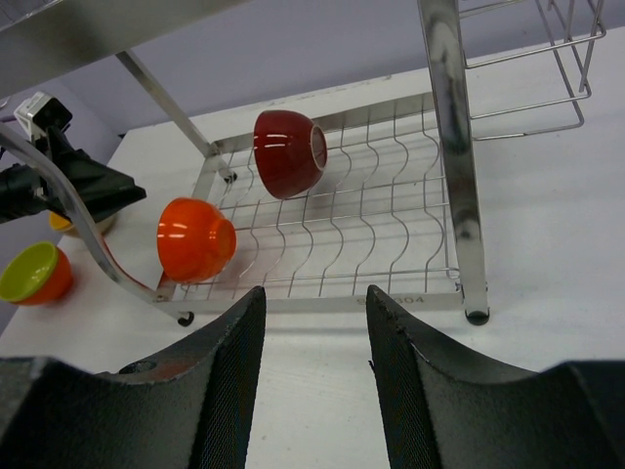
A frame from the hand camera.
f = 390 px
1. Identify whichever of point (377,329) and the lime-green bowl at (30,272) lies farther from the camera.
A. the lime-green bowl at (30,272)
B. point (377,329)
A. the lime-green bowl at (30,272)
